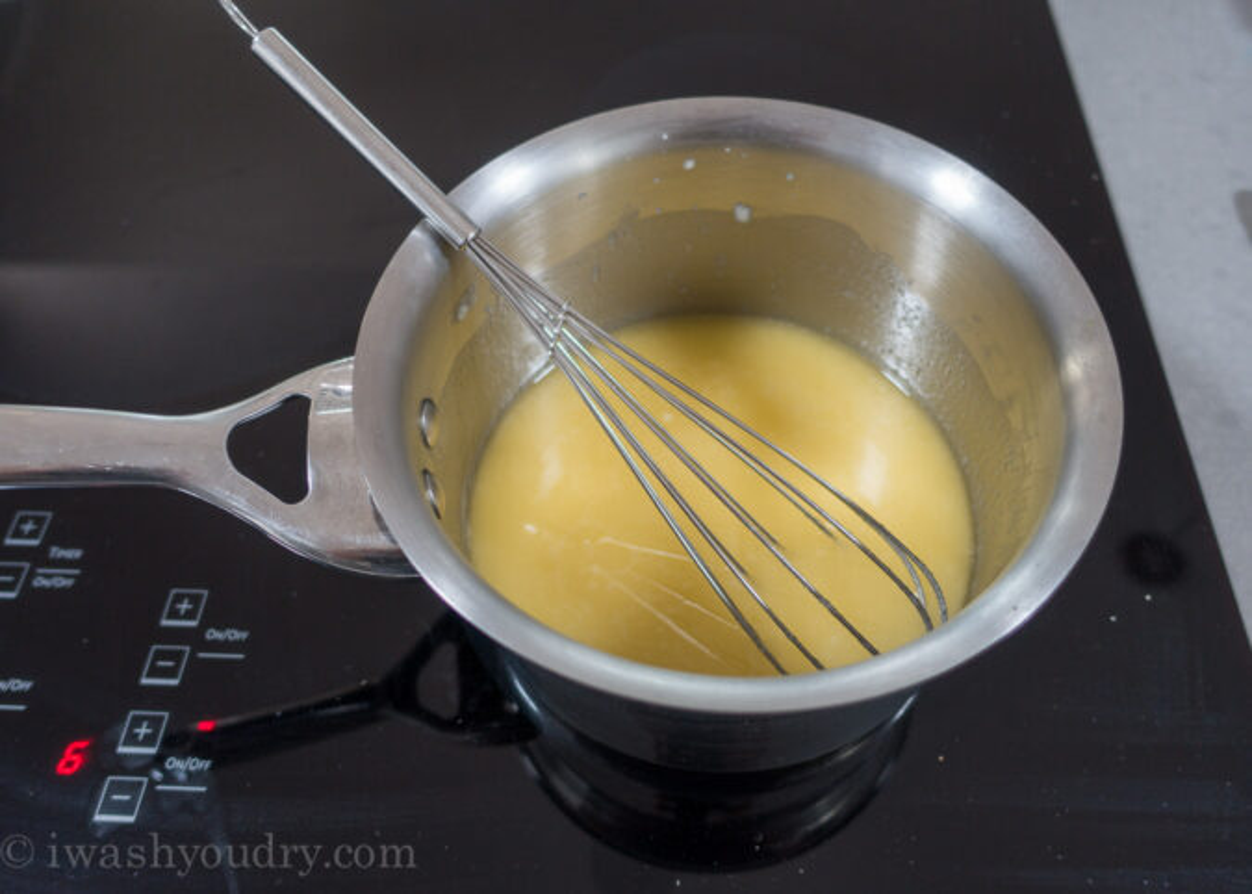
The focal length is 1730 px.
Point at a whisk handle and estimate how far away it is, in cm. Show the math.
Pixel: (364, 136)
Opposite edges: (256, 32), (472, 238)
Size in pixels = sqrt((472 - 256)**2 + (238 - 32)**2) = 298 px
Actual size ~ 7.3 cm
Depth = focal length * actual size / size in pixels = 1730 * 7.3 / 298 = 42.4 cm
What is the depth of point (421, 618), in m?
0.471
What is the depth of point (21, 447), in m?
0.435
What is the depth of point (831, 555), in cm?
48.1
